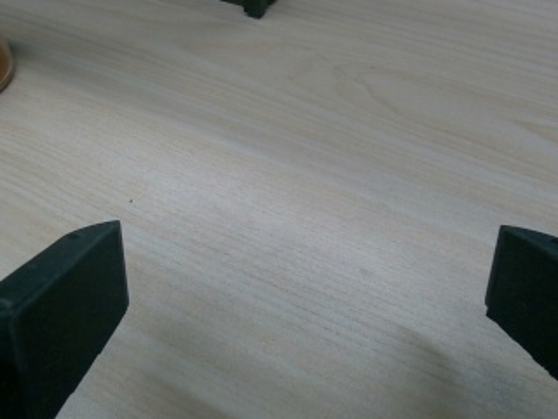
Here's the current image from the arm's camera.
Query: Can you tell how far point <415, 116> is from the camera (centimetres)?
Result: Roughly 21.9cm.
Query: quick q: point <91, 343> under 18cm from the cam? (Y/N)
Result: Y
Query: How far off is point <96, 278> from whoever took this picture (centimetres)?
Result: Point <96, 278> sits about 7.6cm away.
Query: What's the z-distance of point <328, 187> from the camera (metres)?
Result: About 0.185m.
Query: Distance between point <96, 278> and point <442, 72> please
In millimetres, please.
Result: Somewhere around 243mm.
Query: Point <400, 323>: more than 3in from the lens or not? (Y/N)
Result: Y
